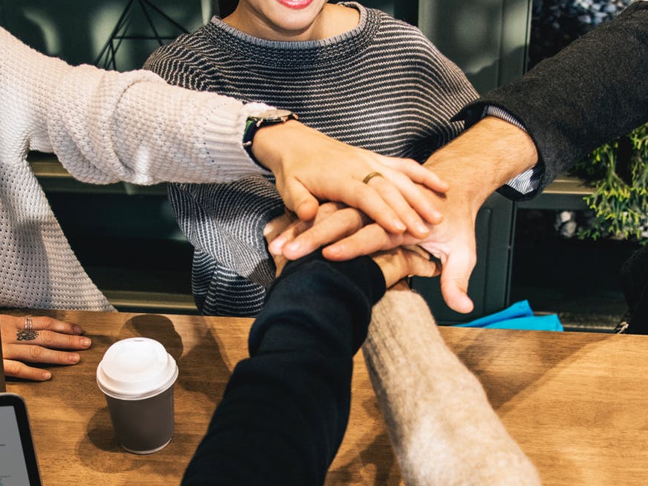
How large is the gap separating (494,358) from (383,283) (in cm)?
38

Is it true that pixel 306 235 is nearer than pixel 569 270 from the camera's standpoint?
Yes

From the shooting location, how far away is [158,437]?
1.32 meters

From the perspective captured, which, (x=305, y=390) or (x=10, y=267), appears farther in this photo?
(x=10, y=267)

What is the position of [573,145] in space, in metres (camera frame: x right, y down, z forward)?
(0.42, -0.16, 1.66)

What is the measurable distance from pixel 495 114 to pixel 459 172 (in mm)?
164

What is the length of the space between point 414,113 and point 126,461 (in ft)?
3.22

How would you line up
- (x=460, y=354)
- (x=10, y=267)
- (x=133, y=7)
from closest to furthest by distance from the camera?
(x=460, y=354)
(x=10, y=267)
(x=133, y=7)

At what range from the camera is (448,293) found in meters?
1.35

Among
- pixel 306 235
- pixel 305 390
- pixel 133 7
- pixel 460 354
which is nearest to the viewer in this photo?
pixel 305 390

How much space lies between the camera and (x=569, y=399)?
1403 millimetres

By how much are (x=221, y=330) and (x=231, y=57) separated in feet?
2.15

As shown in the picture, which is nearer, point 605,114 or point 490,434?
point 490,434

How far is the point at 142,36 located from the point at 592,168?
154cm

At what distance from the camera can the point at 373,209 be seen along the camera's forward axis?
4.34 feet

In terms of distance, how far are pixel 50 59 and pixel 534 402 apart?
1061 millimetres

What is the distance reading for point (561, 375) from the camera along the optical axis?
1451 millimetres

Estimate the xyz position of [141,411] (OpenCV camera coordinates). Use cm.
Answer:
(-25, 23, 128)

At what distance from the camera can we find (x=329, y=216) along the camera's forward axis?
1.30 metres

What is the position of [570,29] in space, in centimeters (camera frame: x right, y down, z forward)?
(73, -62, 295)

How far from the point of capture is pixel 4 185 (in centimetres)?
193

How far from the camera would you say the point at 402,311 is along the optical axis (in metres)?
1.10

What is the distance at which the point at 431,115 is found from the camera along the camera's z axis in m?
1.98
